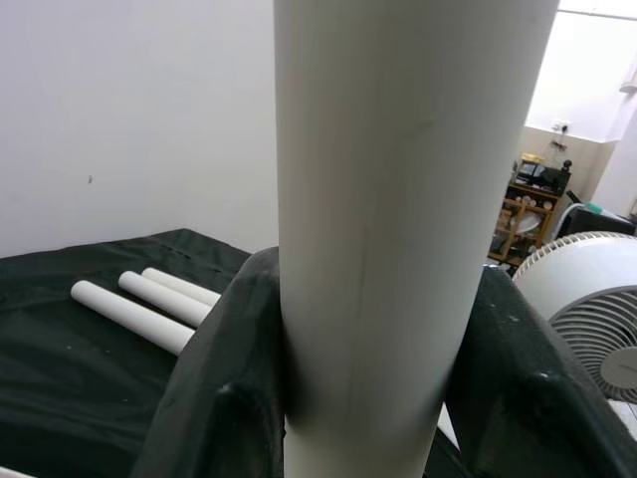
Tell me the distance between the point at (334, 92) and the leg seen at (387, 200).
1.7 cm
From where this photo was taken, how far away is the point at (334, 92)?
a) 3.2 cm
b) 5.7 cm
b
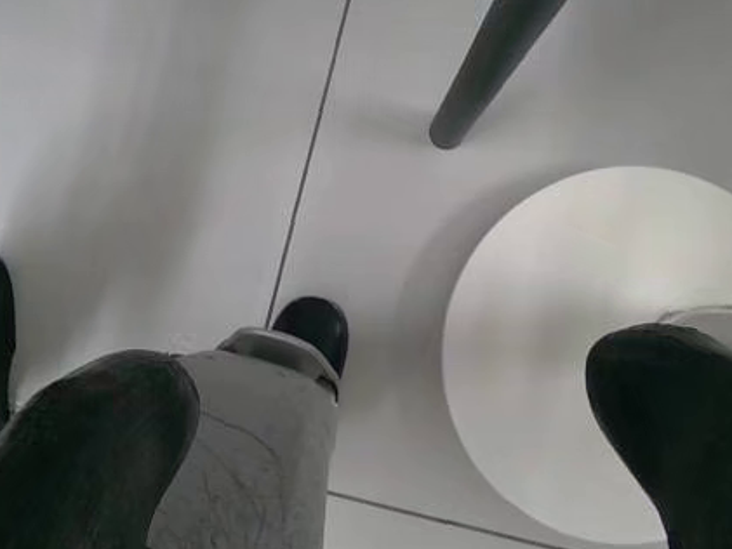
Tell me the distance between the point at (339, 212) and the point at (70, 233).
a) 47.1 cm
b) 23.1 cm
b
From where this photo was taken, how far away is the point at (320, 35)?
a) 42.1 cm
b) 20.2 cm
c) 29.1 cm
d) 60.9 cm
d
